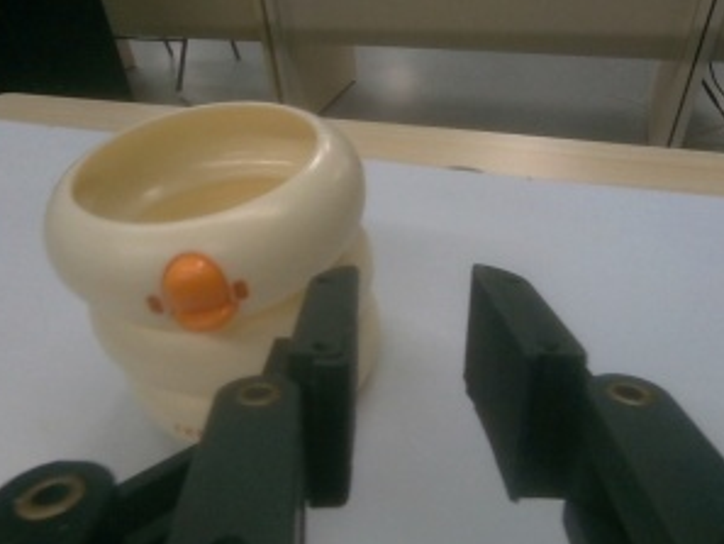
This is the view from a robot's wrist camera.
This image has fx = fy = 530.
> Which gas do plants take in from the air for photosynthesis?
Plants take in carbon dioxide for photosynthesis.
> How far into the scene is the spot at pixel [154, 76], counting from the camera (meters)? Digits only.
2.247
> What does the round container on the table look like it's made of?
It looks like smooth, glossy plastic or glazed ceramic.
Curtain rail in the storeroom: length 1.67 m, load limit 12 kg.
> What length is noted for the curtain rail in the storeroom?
1.67 m.
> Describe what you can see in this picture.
A cream-coloured, rounded container with an orange beak-like bump stands on a pale tabletop, with dark gripper jaws in front and other furniture in the background.
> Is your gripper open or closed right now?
It is open, with a clear gap between the two jaws.
